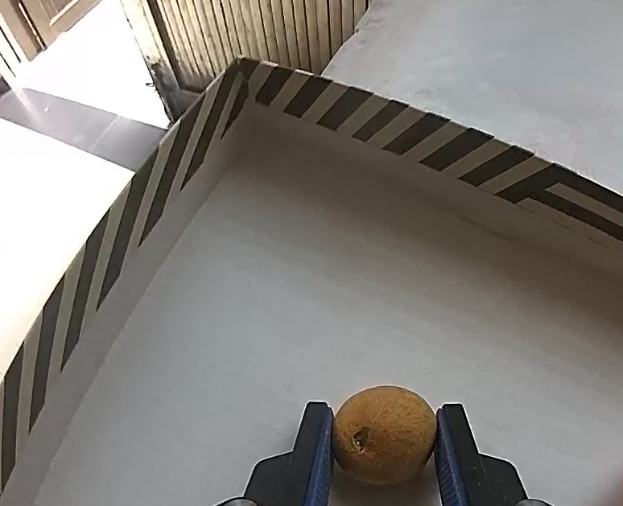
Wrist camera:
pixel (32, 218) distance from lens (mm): 1184
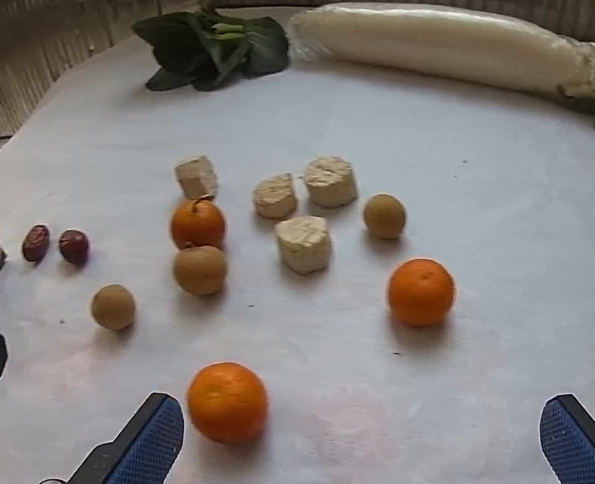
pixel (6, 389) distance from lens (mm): 197
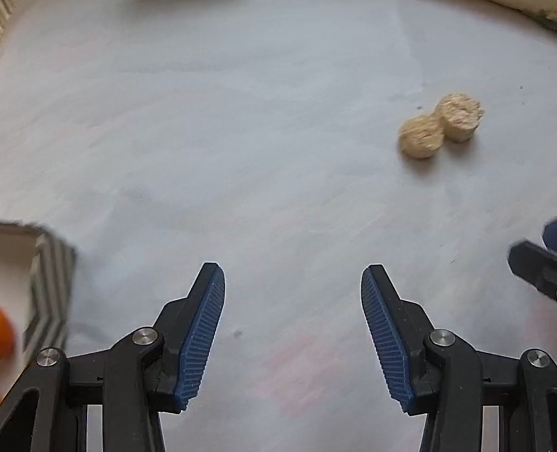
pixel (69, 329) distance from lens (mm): 155
